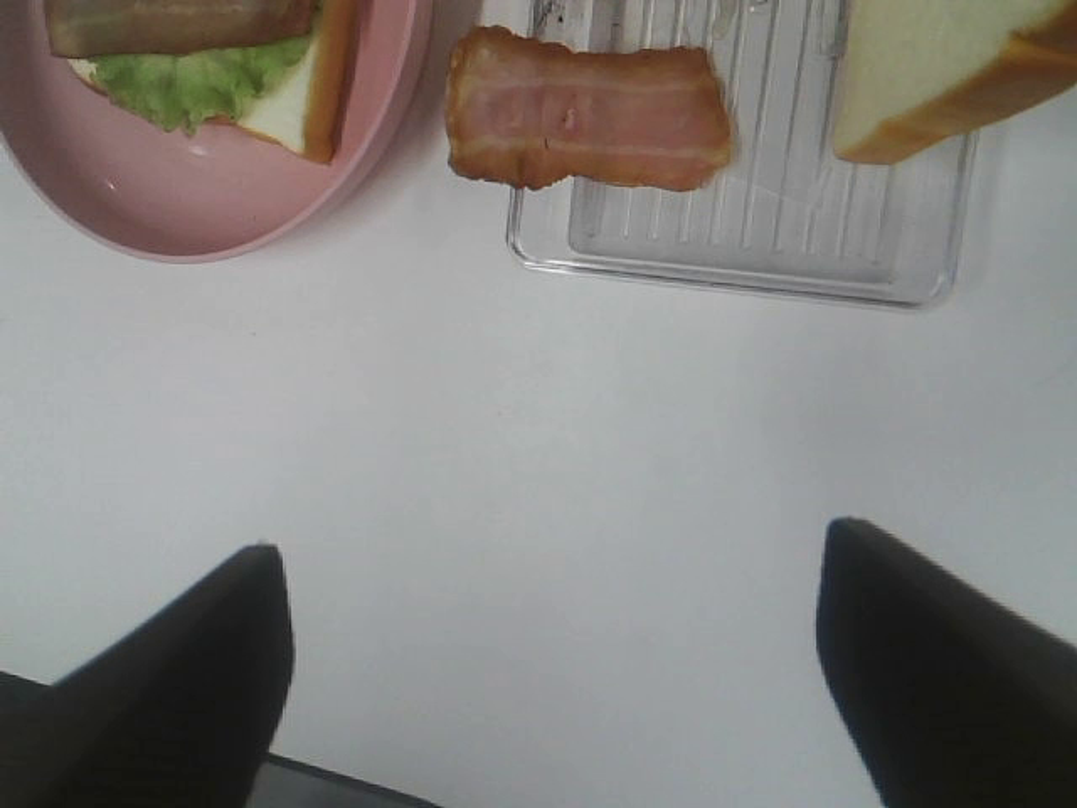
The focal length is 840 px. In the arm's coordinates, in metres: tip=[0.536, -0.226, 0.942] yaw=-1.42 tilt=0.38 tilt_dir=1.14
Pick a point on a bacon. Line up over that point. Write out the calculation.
Bacon: at (589, 115)
Going straight down, the gripper lands at: (697, 378)
Error right in the image ≈ -0.036 m
Error up in the image ≈ 0.089 m
Image right, in the arm's axes = (cos(yaw), sin(yaw)) = (cos(-1.42), sin(-1.42)) = (0.150, -0.989)
Image up, in the arm's axes = (-sin(yaw), cos(yaw)) = (0.989, 0.150)
Move = error right * image right + error up * image up = -0.036 * (0.150, -0.989) + 0.089 * (0.989, 0.150) = (0.083, 0.049) m
Goal = tip + move = (0.536, -0.226) + (0.083, 0.049) = (0.619, -0.177) m
Distance to move = sqrt(0.083^2 + 0.049^2) = 0.096 m
Lined up before moving (within 0.02 m)? 0.096 >= 0.02, so no
